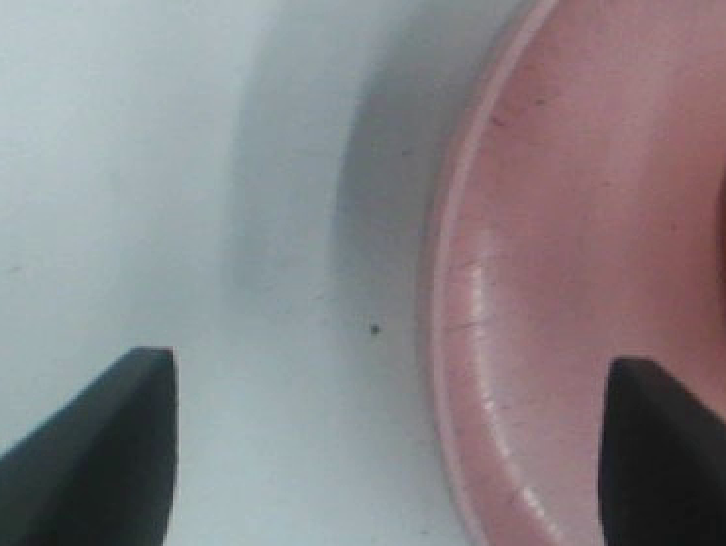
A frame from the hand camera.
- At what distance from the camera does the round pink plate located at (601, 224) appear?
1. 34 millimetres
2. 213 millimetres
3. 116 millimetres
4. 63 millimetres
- 2
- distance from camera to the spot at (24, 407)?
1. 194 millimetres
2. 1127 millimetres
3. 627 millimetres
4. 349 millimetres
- 1
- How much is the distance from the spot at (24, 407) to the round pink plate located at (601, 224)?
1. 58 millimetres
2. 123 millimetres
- 2
